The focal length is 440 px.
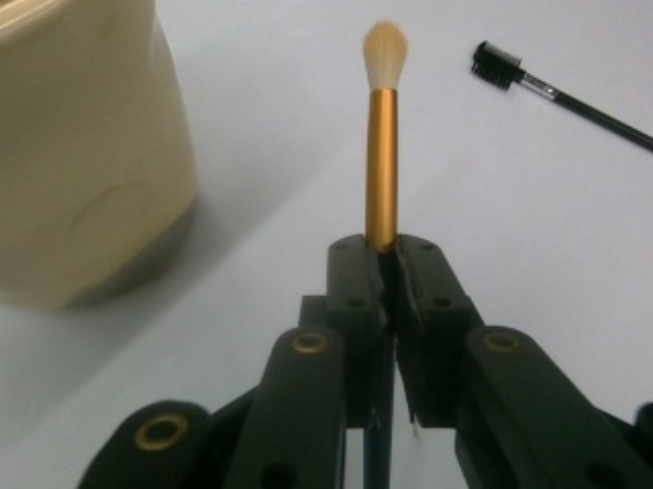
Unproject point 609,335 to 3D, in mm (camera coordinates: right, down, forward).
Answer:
(125, 40, 190)

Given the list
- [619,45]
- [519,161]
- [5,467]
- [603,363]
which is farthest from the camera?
[619,45]

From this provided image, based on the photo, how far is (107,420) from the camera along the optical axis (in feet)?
0.51

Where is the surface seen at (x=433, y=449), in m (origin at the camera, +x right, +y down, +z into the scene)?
(0.040, 0.077, 0.164)

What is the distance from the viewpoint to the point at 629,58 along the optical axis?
0.26 metres

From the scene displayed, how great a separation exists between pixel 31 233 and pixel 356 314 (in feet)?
0.30

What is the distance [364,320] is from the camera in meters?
0.07

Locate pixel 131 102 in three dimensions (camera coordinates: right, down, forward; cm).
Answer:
(-4.8, -3.5, 11.0)

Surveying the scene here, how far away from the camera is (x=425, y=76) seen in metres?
0.23

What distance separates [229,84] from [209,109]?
0.67 inches

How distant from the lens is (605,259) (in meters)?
0.20

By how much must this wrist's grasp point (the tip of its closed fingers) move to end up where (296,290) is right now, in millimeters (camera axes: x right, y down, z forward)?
(-25, 11, 66)

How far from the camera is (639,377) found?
186mm

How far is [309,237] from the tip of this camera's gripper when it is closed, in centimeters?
7.8

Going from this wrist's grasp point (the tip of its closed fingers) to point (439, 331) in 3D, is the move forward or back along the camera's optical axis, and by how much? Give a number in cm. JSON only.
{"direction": "back", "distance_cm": 4.4}

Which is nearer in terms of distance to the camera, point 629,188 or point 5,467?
point 5,467

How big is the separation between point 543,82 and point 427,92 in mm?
69

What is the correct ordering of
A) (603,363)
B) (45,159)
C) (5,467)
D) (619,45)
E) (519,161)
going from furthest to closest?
(619,45), (519,161), (603,363), (5,467), (45,159)

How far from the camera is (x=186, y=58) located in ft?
0.69

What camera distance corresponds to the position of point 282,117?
208 millimetres

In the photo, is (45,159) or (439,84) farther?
(439,84)

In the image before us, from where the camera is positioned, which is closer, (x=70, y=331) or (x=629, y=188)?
(x=70, y=331)

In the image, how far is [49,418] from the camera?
5.97 inches

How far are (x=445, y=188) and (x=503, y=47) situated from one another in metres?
0.10

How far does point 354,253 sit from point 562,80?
0.731 ft

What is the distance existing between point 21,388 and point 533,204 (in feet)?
0.73

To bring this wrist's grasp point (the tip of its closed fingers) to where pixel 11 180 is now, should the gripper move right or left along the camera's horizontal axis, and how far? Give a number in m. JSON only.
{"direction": "left", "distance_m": 0.081}
